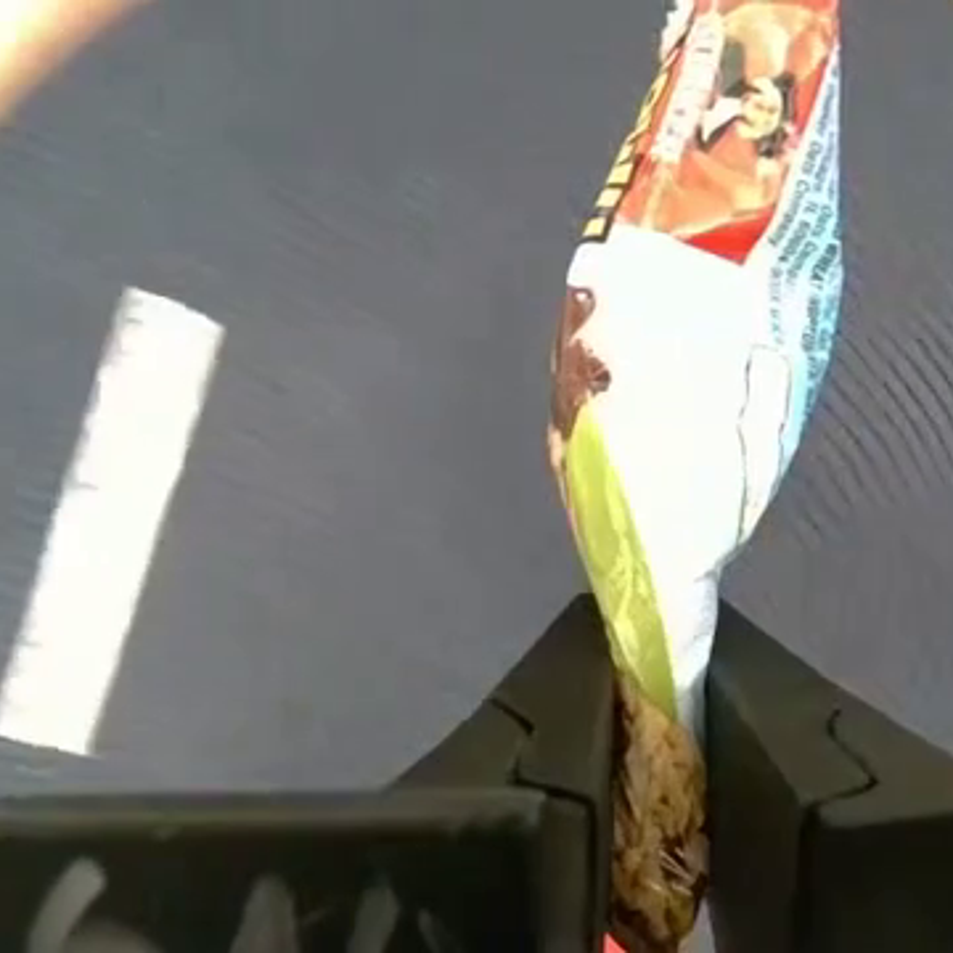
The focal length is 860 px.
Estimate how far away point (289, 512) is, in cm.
18.4
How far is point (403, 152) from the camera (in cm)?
19.6
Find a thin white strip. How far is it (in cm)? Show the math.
Position in the image: (109, 517)
Endpoints: (38, 746), (176, 303)
Size in the image = sqrt((176 - 38)^2 + (746 - 303)^2) = 464 px
Actual size ≈ 9.5 cm
Distance from the camera = focal length * actual size / size in the image = 860 * 9.5 / 464 = 17.6 cm
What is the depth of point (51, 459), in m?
0.18
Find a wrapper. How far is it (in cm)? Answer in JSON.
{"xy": [644, 694], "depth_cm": 7.8}
